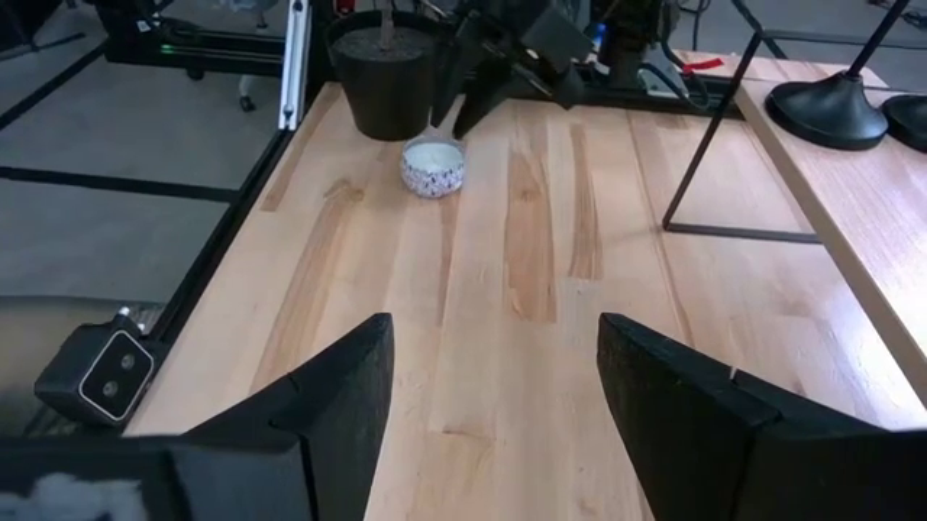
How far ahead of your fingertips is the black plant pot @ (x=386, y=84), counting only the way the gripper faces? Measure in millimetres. The black plant pot @ (x=386, y=84): 381 mm.
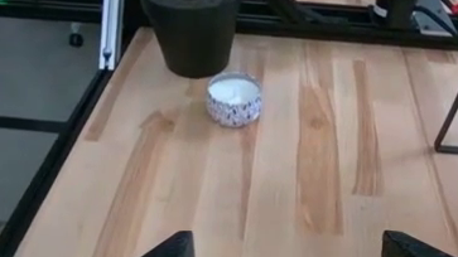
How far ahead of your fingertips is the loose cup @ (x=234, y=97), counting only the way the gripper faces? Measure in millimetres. The loose cup @ (x=234, y=97): 342 mm.
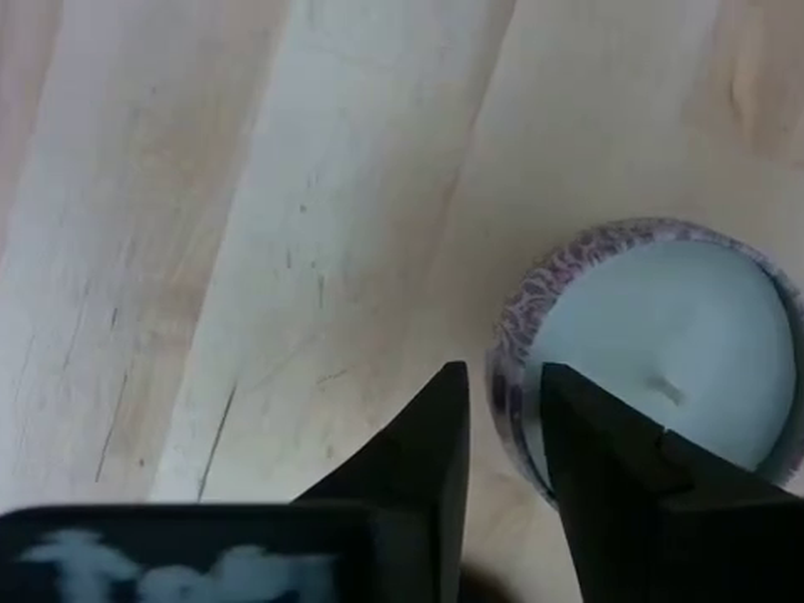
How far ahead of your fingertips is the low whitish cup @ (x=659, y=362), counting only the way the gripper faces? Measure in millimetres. The low whitish cup @ (x=659, y=362): 7 mm.
